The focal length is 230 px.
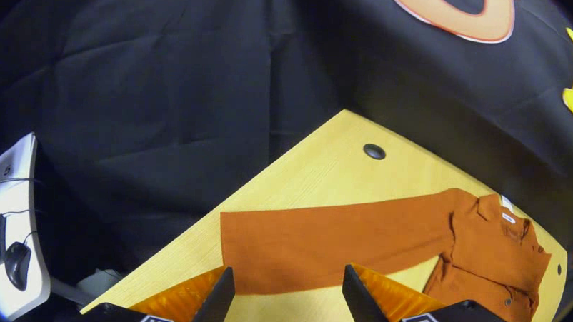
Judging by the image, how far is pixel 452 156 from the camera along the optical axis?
0.454 m

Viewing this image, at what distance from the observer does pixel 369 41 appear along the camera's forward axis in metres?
0.407

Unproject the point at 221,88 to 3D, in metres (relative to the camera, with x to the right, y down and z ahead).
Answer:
(-0.166, -0.213, 0.548)

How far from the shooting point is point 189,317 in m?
0.073

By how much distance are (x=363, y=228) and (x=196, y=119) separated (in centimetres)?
51.1

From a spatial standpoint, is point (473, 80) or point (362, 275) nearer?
point (362, 275)

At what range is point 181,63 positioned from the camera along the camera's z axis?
46.4cm

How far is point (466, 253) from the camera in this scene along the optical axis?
262 mm

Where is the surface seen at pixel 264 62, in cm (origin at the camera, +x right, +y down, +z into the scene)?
(-5.6, -28.4, 52.8)

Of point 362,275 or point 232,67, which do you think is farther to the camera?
point 232,67

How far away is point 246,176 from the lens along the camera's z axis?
76.1 centimetres

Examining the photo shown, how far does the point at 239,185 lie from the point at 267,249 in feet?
1.750

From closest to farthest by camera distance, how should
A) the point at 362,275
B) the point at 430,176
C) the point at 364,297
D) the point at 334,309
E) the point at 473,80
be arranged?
1. the point at 364,297
2. the point at 362,275
3. the point at 334,309
4. the point at 473,80
5. the point at 430,176

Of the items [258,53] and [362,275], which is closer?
[362,275]

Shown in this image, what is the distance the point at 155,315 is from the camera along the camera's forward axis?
68mm

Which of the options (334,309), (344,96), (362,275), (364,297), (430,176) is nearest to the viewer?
(364,297)

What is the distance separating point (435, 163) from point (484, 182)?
0.531 feet

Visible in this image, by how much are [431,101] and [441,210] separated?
0.858 feet

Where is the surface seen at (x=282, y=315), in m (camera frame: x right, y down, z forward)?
(-0.005, 0.189, 0.193)

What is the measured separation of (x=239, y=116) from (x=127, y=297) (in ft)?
1.798

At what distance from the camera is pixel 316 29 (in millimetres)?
458

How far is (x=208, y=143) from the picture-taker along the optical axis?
64.1 cm

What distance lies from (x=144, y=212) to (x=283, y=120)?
61.9 centimetres
